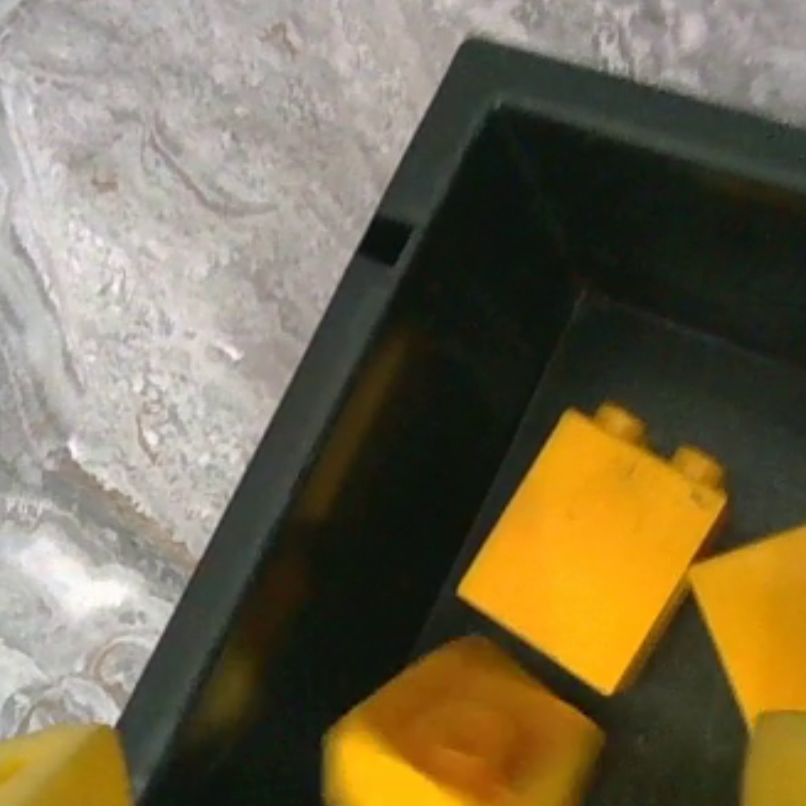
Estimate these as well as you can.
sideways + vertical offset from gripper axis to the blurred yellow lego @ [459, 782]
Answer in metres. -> Right 0.005m, down 0.047m.
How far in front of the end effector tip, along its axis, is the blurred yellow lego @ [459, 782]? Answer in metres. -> Around 0.042m.
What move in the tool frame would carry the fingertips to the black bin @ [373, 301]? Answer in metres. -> Left 0.008m, up 0.025m, forward 0.063m.
